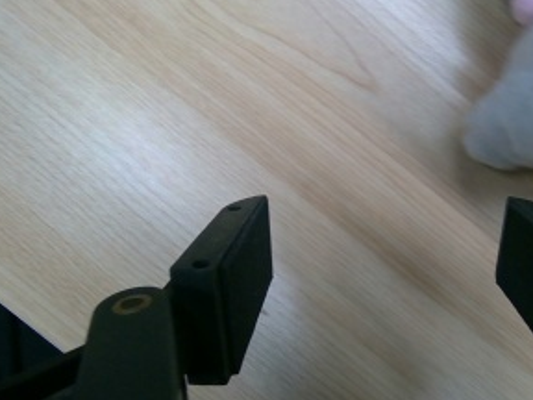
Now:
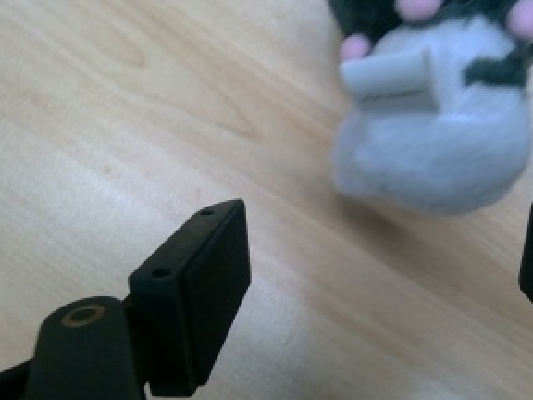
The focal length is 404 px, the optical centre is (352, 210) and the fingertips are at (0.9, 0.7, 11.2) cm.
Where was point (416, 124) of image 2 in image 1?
out of view
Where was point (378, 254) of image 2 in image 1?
[491, 233]
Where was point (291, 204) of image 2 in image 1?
[405, 168]
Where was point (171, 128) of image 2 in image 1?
[281, 69]
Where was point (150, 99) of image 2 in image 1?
[262, 33]
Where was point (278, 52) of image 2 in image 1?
[411, 0]
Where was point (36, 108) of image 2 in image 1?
[132, 29]
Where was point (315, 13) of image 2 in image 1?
out of view
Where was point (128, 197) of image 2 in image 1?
[226, 139]
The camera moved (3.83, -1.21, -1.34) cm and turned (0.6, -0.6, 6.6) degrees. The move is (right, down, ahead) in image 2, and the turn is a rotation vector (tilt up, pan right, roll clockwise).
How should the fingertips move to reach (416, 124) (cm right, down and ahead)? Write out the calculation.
In image 1: out of view, so can't triangulate
Depth ≈ 9.0 cm
Right of the camera = (x − centre x) × depth / focal length = (416 − 352) × 9.0 / 404 = 1.4 cm
Down from the camera = (y − centre y) × depth / focal length = (124 − 210) × 9.0 / 404 = -1.9 cm
From the fingertips = (right, down, depth) − fingertips = (1.4, -1.9, 9.0) − (0.9, 0.7, 11.2) = (0.5, -2.6, -2.2) cm
Would closing now pinch that exact spot? no
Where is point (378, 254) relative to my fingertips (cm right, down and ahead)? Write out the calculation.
In image 1: (491, 233)
Lens distortion: small
With the camera's turn undone = (491, 233) rotated by (-0.6, 0.6, -6.6) degrees = (498, 221)
Parallax in x = 498 − 378 = 120 px
Pixels from centre = 498 − 352 = 146 px
Depth = (focal length × move right − pixels from centre × move ahead) / parallax = (404 × 3.83 − 146 × (-1.34)) / 120 = (1547.32 − (-195.64)) / 120 = 1742.96 / 120 = 14.5 cm
Right of the camera = (x − centre x) × depth / focal length = (378 − 352) × 14.5 / 404 = 0.9 cm
Down from the camera = (y − centre y) × depth / focal length = (254 − 210) × 14.5 / 404 = 1.6 cm
From the fingertips = (right, down, depth) − fingertips = (0.9, 1.6, 14.5) − (0.9, 0.7, 11.2) = (0.0, 0.9, 3.3) cm
Would closing now pinch that exact spot? no
